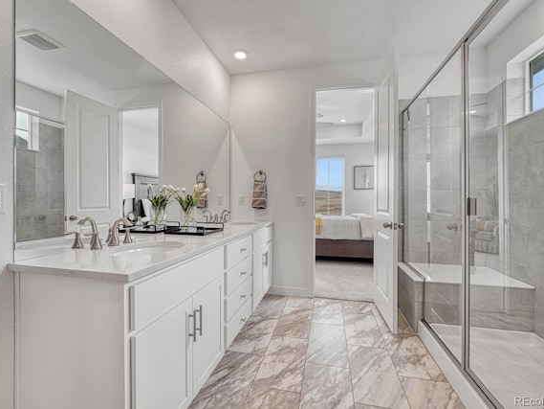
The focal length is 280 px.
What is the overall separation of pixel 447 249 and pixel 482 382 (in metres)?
0.99

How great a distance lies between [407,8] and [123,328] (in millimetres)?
2732

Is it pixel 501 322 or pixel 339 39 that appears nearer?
pixel 501 322

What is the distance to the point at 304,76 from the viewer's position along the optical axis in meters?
3.02

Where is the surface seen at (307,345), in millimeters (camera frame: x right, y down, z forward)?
(258, 1029, 2040)

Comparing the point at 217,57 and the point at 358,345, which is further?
the point at 217,57

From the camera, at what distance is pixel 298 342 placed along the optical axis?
2.07 meters

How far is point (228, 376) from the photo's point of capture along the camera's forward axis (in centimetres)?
166

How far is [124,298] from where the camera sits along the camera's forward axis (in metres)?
0.92

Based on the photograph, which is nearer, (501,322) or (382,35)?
(501,322)

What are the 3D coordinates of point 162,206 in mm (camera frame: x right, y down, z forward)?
(-794, 14, 1999)

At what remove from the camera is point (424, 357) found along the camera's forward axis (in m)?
1.90

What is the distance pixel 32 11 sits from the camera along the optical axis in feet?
3.69

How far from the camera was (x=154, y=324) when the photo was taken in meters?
1.05

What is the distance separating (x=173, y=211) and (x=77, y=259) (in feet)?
3.38

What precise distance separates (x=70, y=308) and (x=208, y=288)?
66 cm

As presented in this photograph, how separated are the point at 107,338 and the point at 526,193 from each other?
251 centimetres

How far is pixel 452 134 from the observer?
219 cm

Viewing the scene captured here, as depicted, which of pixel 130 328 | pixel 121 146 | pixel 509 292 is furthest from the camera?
pixel 509 292

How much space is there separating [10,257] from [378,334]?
232 cm

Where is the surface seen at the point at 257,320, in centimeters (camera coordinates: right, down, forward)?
(-13, 102, 245)

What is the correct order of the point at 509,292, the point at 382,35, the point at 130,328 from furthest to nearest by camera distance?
the point at 382,35 > the point at 509,292 > the point at 130,328

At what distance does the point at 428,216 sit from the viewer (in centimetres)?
255
